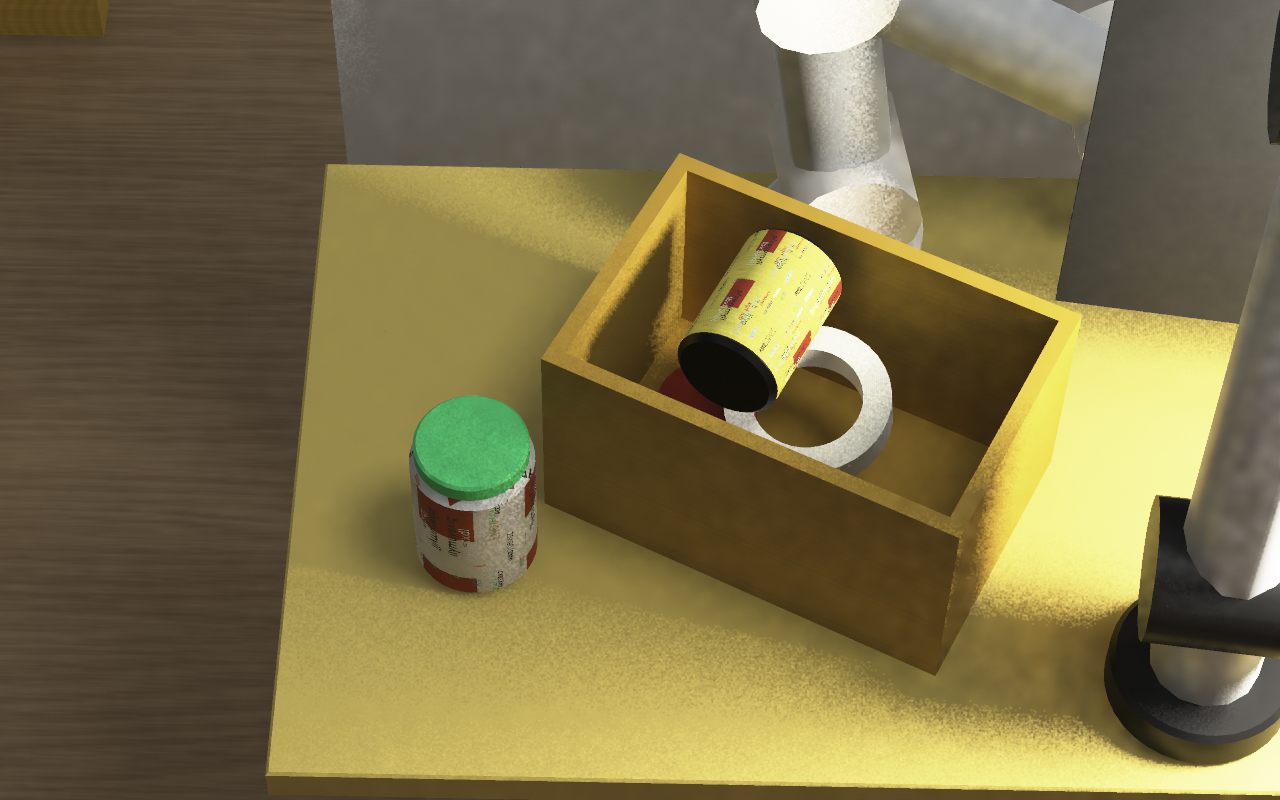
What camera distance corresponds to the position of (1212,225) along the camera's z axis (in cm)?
200.2

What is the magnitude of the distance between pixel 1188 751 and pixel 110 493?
1.458 m

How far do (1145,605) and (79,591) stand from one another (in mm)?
1436

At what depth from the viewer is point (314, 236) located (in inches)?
131.75

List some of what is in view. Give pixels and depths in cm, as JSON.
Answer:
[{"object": "jar", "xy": [474, 494], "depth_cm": 199.9}]

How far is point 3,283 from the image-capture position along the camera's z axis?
3303mm

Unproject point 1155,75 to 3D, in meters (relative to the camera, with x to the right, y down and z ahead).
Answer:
(0.320, -0.201, 1.896)

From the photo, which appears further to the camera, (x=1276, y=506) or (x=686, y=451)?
(x=686, y=451)

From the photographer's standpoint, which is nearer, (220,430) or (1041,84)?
(1041,84)

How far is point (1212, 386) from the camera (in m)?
2.207

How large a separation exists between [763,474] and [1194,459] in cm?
36.7

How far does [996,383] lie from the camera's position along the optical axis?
2.111 metres

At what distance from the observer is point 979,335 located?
207.9 cm

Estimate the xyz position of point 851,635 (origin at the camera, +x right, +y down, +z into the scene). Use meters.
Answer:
(0.144, 0.160, 2.076)

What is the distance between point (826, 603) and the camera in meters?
2.060

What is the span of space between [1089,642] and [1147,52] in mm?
428

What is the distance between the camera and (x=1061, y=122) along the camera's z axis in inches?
99.99
